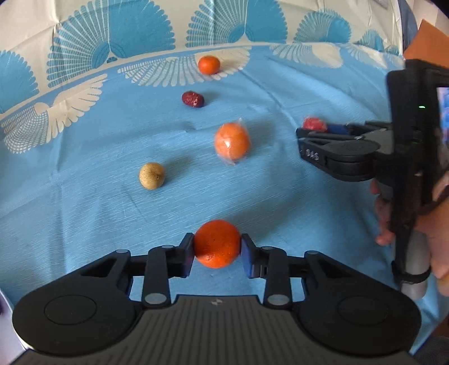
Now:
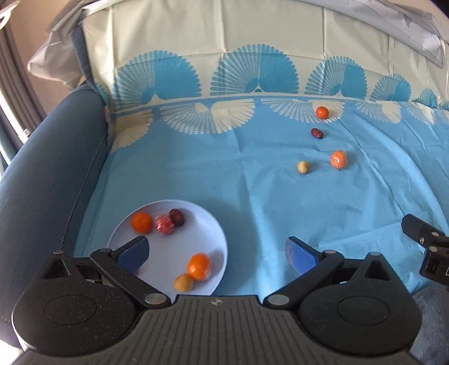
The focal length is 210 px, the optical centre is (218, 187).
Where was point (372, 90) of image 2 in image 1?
[295, 31]
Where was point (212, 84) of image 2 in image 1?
[48, 71]
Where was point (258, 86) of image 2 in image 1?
[110, 53]
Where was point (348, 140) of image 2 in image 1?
[256, 99]
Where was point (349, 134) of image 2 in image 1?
[258, 89]
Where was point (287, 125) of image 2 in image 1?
[145, 99]
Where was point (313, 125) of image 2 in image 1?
[190, 87]
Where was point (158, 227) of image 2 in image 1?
out of view
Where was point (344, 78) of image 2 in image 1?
[248, 16]
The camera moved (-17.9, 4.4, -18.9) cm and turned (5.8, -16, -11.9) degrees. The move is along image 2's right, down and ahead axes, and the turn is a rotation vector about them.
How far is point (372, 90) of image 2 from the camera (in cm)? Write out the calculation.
Match in image 1: (295, 31)
Lens distortion: too large to triangulate
Depth ≈ 56.3 cm
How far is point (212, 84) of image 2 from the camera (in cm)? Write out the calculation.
Match in image 1: (48, 71)
Lens distortion: too large to triangulate
Depth ≈ 54.8 cm
